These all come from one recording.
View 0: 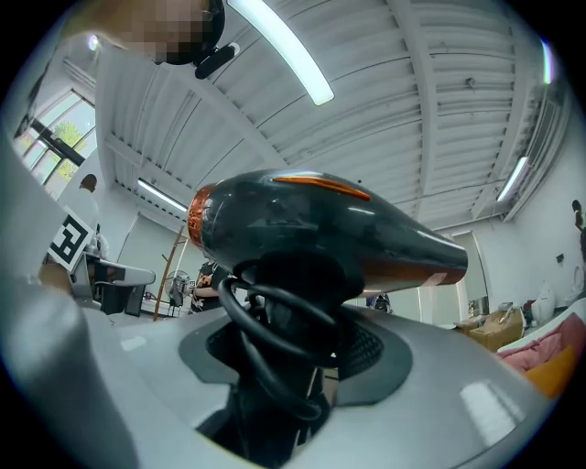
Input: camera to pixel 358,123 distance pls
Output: 1.24 m from the camera.
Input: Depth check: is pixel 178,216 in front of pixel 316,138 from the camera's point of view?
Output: no
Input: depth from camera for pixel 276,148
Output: Around 1.64 m.
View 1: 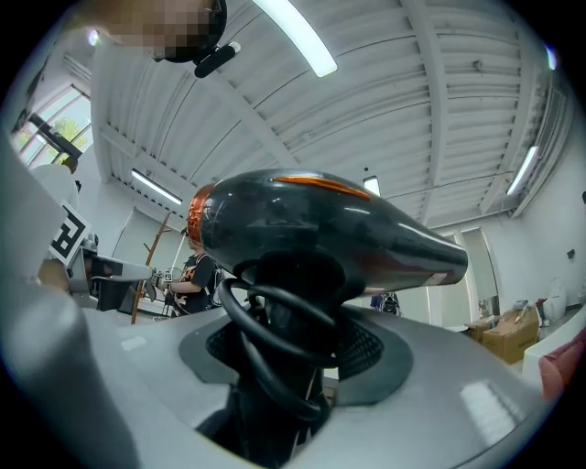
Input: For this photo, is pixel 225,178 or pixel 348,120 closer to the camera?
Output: It's pixel 348,120.
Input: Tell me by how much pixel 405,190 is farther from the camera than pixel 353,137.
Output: That's about 0.57 m.
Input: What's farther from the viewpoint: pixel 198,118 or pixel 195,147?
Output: It's pixel 195,147.
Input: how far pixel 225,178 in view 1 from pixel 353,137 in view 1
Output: Just about 2.01 m.
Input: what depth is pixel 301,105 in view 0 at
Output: Roughly 1.15 m from the viewpoint.
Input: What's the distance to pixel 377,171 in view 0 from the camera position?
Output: About 1.77 m from the camera.
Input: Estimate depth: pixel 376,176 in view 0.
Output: Maybe 1.84 m.
